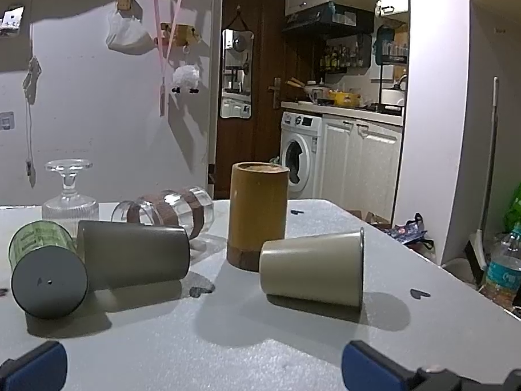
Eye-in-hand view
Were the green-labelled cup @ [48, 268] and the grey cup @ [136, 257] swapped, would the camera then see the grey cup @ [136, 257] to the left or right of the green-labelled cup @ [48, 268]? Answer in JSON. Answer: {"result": "left"}
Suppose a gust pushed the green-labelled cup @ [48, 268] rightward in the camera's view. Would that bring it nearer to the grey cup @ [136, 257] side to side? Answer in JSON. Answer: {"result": "yes"}
